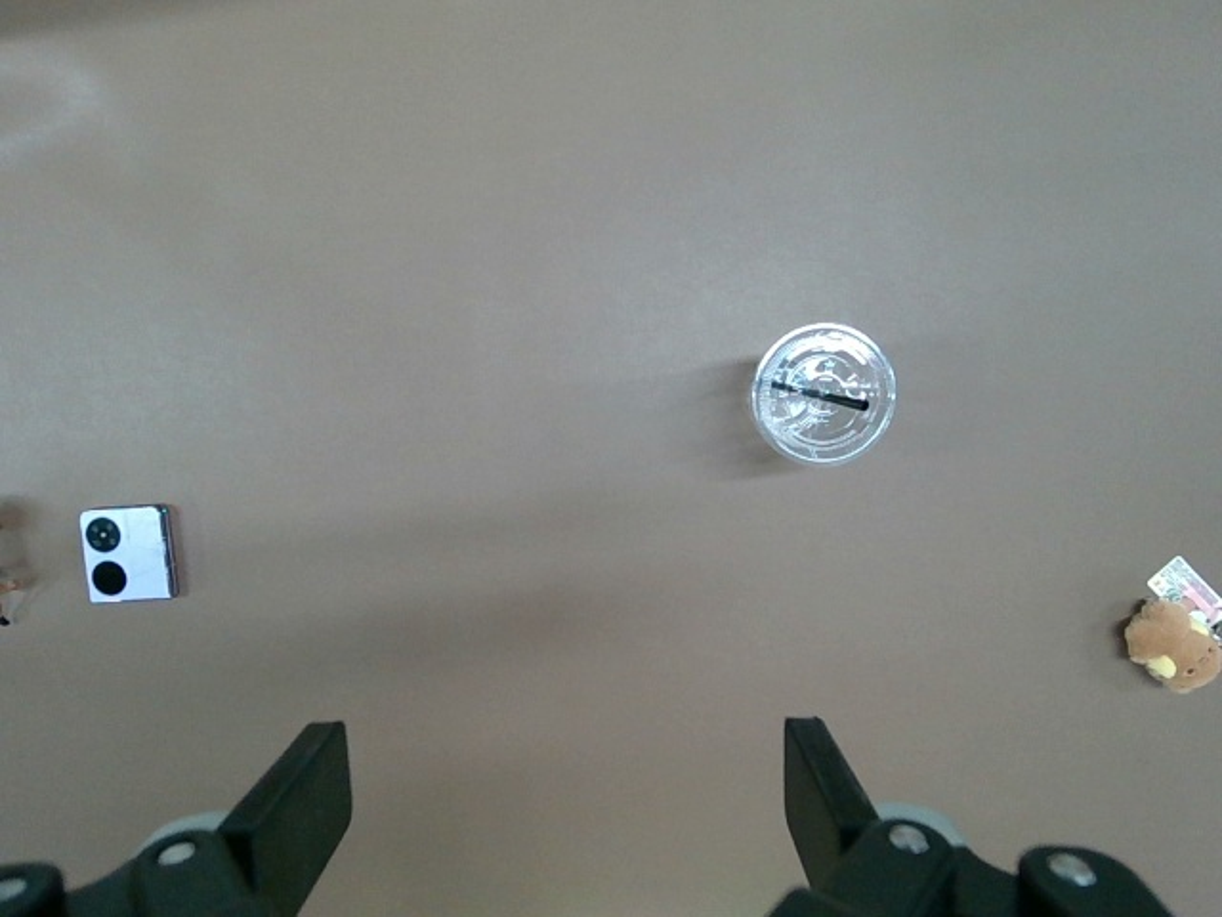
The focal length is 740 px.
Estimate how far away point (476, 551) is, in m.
0.66
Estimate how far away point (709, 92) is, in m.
0.62
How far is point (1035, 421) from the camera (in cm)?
63.6
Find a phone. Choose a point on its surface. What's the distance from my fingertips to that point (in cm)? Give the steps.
Where the fingertips would meet: pixel (567, 730), depth ≈ 16.4 cm
Phone: pixel (126, 553), depth ≈ 65.8 cm
Forward = object depth - fingertip depth = 65.8 - 16.4 = 49.4 cm
Right of the fingertips ≈ -42.8 cm
Down from the fingertips ≈ 2.2 cm
Total distance = √(forward² + right² + down²) = √(49.4² + (-42.8)² + 2.2²) = 65.4 cm
